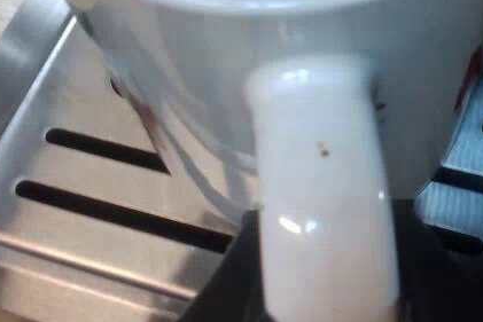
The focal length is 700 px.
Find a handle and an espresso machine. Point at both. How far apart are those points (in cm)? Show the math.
Handle: at (328, 245), depth ≈ 8.1 cm
Espresso machine: at (78, 257), depth ≈ 17.0 cm
Difference across the image ≈ 6.3 cm
Depth difference = 17.0 − 8.1 = 8.9 cm
Total distance = √(difference across the image² + depth difference²) = √(6.3² + 8.9²) = 10.9 cm
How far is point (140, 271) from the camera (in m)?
0.167
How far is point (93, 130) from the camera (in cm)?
18.7
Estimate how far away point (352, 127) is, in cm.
8.9
